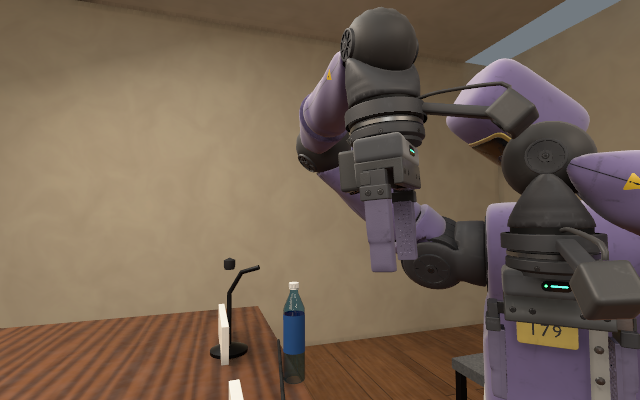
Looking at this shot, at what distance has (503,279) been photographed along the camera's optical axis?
0.269m

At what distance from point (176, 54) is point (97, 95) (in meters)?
0.776

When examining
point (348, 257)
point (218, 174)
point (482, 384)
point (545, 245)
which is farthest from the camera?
point (348, 257)

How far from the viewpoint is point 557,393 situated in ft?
1.383

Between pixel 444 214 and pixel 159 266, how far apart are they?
10.128 ft

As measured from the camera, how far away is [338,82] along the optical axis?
1.077 feet

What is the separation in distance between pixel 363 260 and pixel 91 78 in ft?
10.046

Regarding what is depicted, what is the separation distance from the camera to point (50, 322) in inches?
109.24

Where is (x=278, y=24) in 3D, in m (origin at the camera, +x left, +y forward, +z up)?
(0.406, 3.347, 1.719)

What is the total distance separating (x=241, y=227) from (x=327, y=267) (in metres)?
0.972

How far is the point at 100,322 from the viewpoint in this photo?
167.9 centimetres

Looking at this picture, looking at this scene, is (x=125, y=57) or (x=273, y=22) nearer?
(x=125, y=57)

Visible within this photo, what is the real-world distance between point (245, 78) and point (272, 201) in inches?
48.95

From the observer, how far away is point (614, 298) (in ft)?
0.547

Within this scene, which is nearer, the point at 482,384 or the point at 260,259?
the point at 482,384

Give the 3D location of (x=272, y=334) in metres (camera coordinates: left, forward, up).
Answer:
(0.207, 1.486, -0.585)

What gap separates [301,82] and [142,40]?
1.506 meters

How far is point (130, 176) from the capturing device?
3.012 metres

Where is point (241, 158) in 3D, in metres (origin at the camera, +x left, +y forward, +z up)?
(0.763, 3.322, 0.403)

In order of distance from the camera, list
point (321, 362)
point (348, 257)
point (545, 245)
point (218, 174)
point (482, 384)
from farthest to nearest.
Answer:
1. point (348, 257)
2. point (218, 174)
3. point (321, 362)
4. point (482, 384)
5. point (545, 245)

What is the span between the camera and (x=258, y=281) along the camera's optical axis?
331.1 centimetres

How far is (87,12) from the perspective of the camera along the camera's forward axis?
2975mm

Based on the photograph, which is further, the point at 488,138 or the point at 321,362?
the point at 321,362
